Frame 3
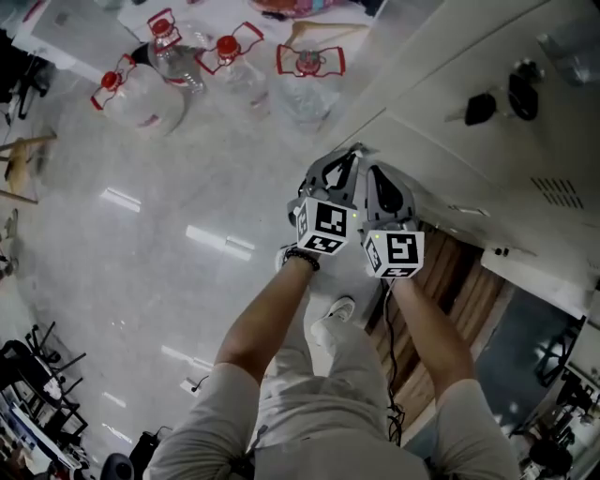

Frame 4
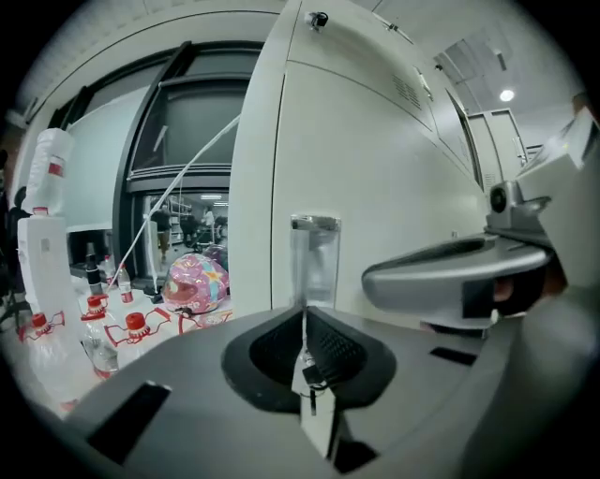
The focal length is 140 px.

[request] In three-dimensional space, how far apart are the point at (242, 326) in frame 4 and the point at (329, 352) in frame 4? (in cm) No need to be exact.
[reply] 6 cm
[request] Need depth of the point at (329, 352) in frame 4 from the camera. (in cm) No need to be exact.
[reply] 7 cm
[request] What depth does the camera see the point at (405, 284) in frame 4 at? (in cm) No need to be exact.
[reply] 6 cm
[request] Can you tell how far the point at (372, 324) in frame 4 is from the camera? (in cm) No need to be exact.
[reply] 7 cm
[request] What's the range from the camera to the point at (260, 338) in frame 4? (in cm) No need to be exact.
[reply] 6 cm
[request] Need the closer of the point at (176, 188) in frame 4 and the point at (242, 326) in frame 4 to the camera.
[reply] the point at (242, 326) in frame 4
